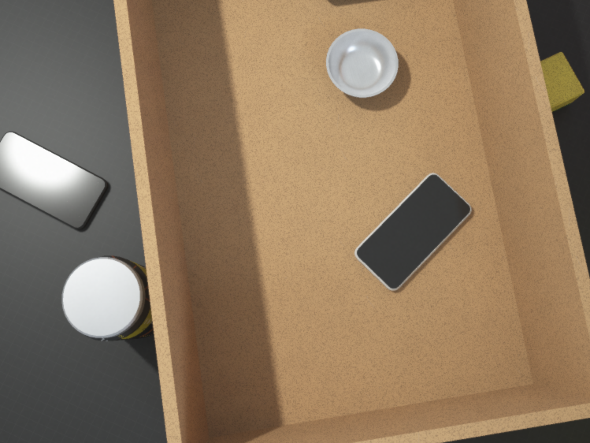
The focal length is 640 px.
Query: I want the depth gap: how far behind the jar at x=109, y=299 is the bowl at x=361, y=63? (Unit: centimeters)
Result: Approximately 18.8 cm.
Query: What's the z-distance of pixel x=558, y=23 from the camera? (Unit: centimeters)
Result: Approximately 80.6 cm.
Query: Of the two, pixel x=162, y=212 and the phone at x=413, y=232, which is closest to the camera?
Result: Pixel x=162, y=212.
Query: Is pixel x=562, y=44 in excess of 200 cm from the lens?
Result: Nope.
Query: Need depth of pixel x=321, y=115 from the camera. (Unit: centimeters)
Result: Approximately 78.1 cm.
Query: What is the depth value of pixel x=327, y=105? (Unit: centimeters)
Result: Approximately 78.3 cm.
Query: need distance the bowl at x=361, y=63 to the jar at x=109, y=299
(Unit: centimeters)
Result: Approximately 41.7 cm.
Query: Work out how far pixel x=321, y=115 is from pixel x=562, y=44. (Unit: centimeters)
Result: Approximately 31.9 cm.
